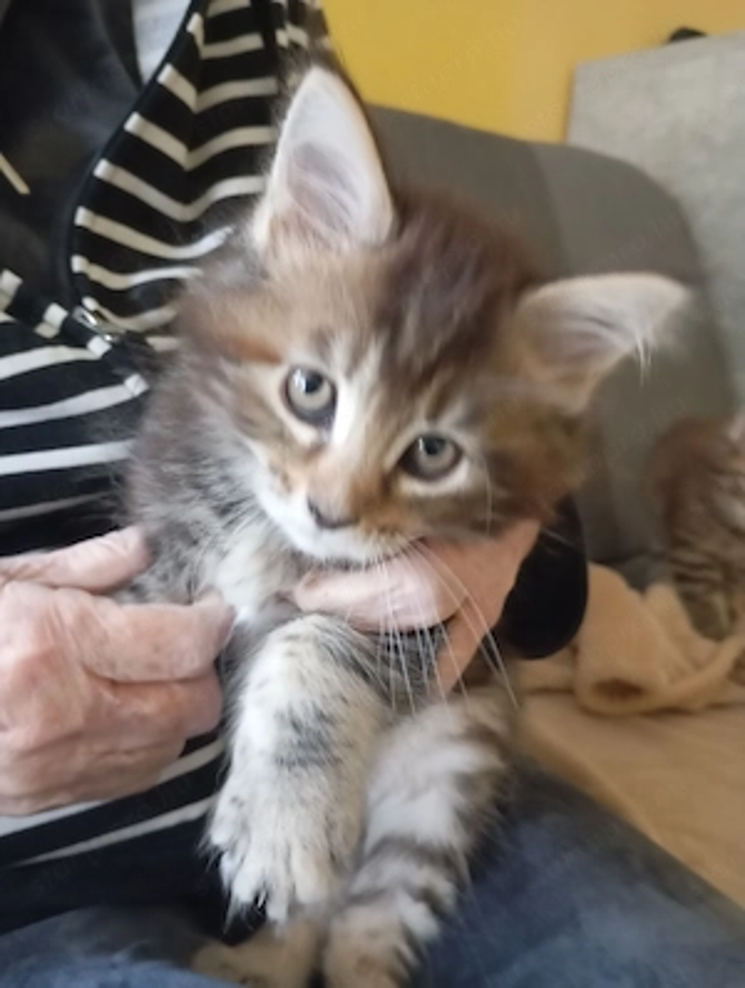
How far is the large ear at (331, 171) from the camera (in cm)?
28.5
